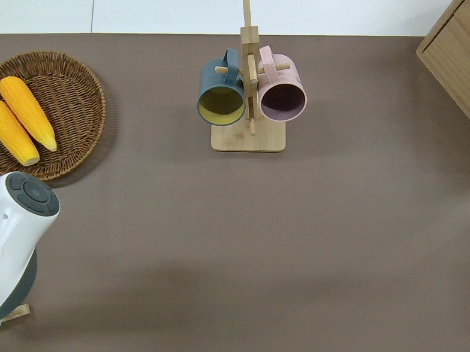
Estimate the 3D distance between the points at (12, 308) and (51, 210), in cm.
11.5
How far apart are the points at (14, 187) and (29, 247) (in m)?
0.071
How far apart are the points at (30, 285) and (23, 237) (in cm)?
5.9
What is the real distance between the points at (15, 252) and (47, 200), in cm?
7.1
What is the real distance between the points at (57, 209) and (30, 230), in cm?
4.4
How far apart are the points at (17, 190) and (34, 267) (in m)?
0.095
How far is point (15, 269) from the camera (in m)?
0.457
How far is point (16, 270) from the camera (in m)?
0.458
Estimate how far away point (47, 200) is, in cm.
50.2
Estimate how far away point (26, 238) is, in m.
0.472
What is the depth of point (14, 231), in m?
0.461
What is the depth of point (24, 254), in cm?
47.2
